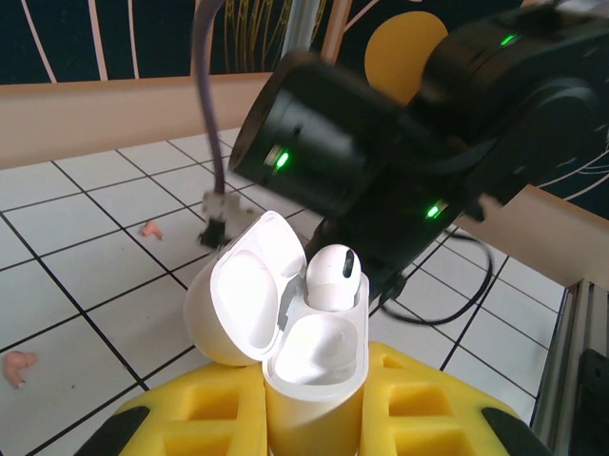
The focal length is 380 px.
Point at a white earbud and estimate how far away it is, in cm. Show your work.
Location: (335, 270)
Opposite edges: (306, 277), (360, 277)
Size in pixels = 360 − 306 = 54 px
True size ≈ 1.5 cm
Distance = focal length × true size ÷ size in pixels = 380 × 1.5 ÷ 54 = 10.6 cm
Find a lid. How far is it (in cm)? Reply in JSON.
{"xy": [259, 271], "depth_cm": 9.2}
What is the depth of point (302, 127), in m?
0.165
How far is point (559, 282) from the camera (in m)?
0.697
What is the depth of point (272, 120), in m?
0.160
